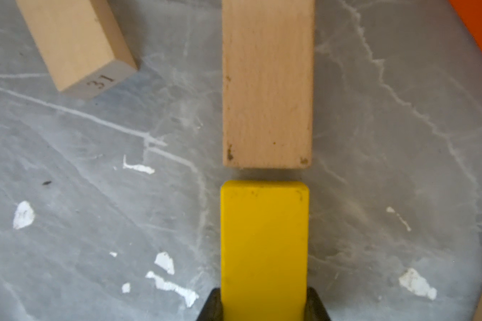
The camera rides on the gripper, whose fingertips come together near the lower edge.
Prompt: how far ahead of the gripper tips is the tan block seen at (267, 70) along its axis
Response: Approximately 0.020 m.

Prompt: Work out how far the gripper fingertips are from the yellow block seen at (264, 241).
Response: Approximately 0.031 m.

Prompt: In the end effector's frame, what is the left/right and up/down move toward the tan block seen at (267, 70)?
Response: Right 0.003 m, up 0.079 m.

